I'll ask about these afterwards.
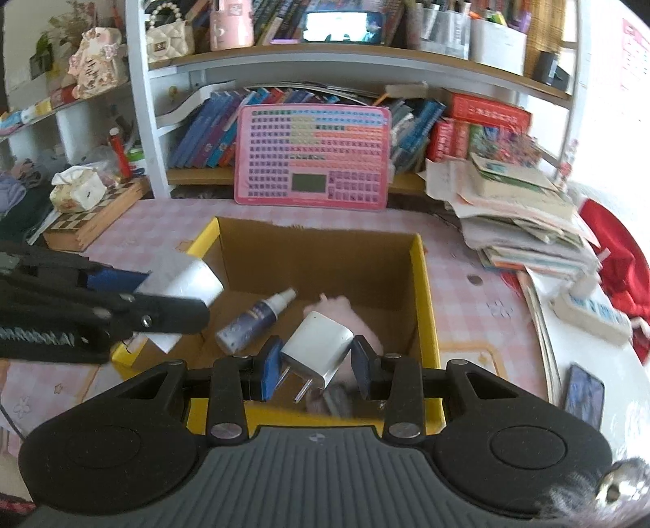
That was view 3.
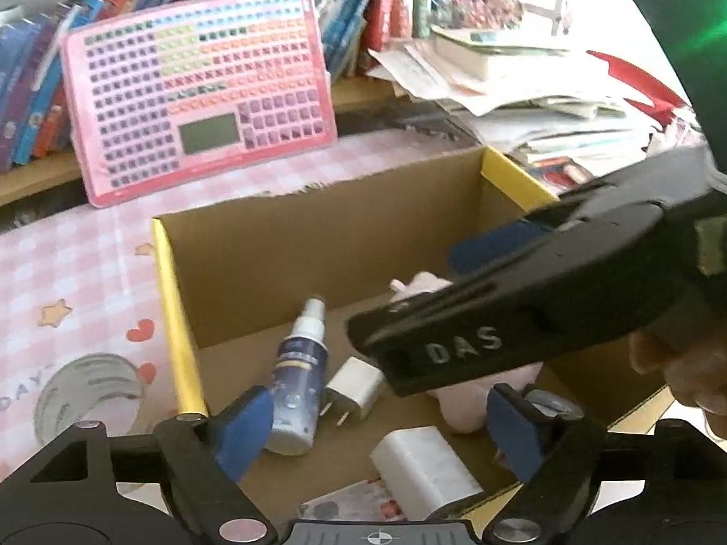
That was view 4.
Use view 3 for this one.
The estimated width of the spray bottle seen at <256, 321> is 33 millimeters.
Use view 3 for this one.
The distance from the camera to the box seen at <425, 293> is 249 millimeters.
